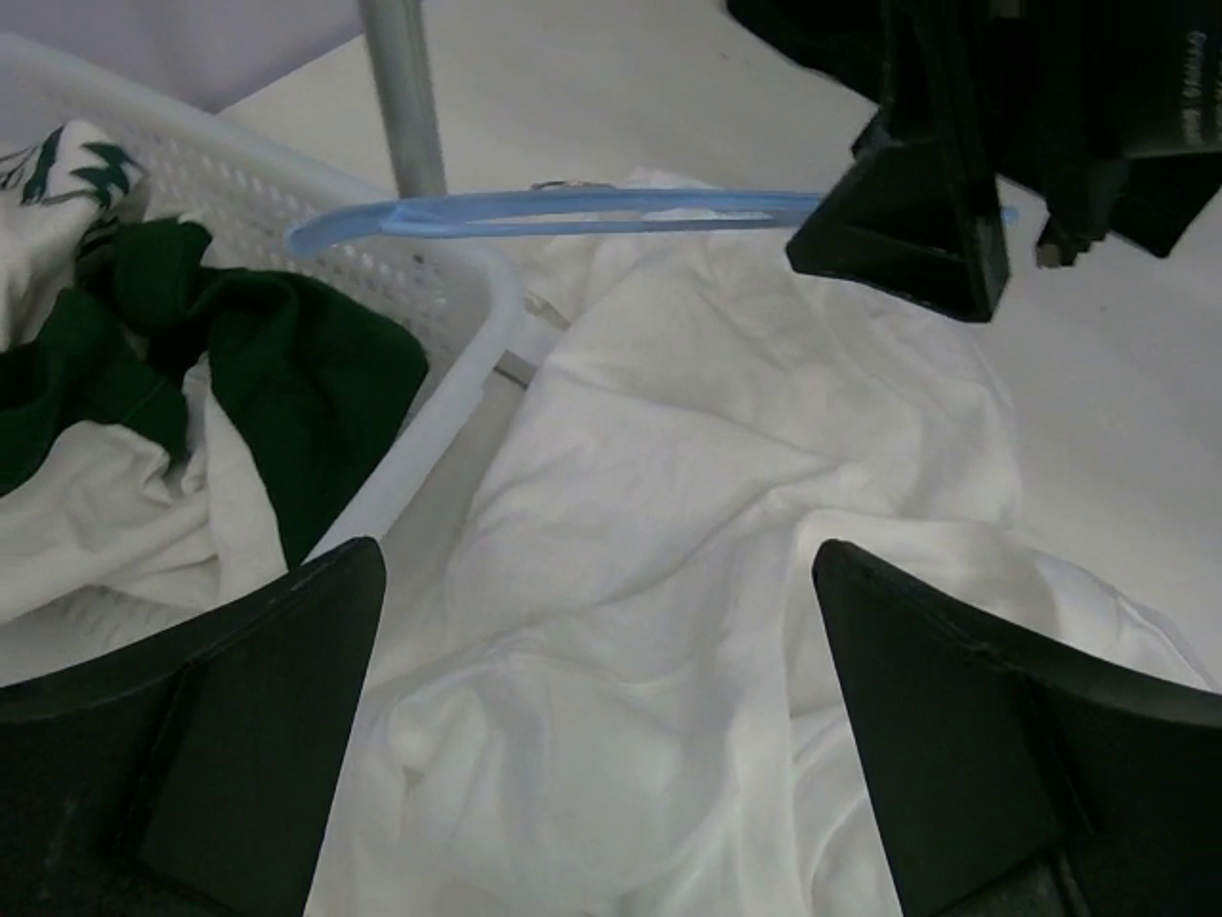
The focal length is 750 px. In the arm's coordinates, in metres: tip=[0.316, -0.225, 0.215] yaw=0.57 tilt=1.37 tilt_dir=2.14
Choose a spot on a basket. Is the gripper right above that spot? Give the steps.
Basket: at (455, 295)
Where the gripper would land: (602, 702)
Error right in the image ≈ -0.068 m
Error up in the image ≈ 0.170 m
Image right, in the arm's axes = (cos(yaw), sin(yaw)) = (cos(0.57), sin(0.57)) = (0.842, 0.540)
Image up, in the arm's axes = (-sin(yaw), cos(yaw)) = (-0.540, 0.842)
Move = error right × image right + error up × image up = -0.068 × (0.842, 0.540) + 0.170 × (-0.540, 0.842) = (-0.149, 0.106) m
Target = tip + move = (0.316, -0.225) + (-0.149, 0.106) = (0.167, -0.119) m
Distance to move = √((-0.149)² + 0.106²) = 0.183 m
Lined up (within 0.02 m)? 0.183 ≥ 0.02, so no
